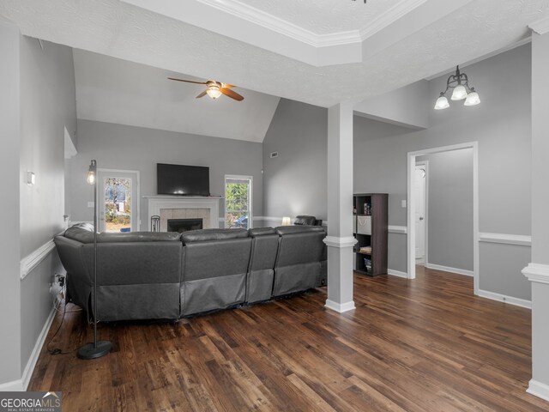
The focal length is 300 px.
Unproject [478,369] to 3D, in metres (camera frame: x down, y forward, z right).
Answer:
(1.24, 2.26, 1.55)

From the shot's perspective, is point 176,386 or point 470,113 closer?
point 176,386

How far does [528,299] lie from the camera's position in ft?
11.8

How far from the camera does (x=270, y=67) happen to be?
8.68 feet

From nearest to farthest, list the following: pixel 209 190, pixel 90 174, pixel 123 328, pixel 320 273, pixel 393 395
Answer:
pixel 393 395
pixel 90 174
pixel 123 328
pixel 320 273
pixel 209 190

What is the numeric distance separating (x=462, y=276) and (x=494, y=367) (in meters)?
3.24

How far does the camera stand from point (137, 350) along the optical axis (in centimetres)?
255

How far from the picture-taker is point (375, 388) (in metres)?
2.03

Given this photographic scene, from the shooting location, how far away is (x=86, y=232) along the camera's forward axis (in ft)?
9.98

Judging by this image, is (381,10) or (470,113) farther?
(470,113)

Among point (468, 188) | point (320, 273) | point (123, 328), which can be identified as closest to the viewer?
point (123, 328)

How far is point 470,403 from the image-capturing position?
1.87 m

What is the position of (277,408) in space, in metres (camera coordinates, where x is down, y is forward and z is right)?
(1.25, 1.83, 0.02)

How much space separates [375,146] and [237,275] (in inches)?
145

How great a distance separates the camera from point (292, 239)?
12.3 feet

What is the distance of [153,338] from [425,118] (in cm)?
483

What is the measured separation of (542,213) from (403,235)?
3200 millimetres

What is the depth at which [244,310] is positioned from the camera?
11.5ft

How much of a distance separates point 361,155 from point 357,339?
389cm

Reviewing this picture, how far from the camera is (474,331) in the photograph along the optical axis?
9.64 ft

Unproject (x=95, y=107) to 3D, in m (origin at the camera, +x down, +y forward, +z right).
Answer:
(-2.18, 6.61, -3.97)

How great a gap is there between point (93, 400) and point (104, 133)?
6412 mm

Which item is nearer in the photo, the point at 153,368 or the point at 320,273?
the point at 153,368
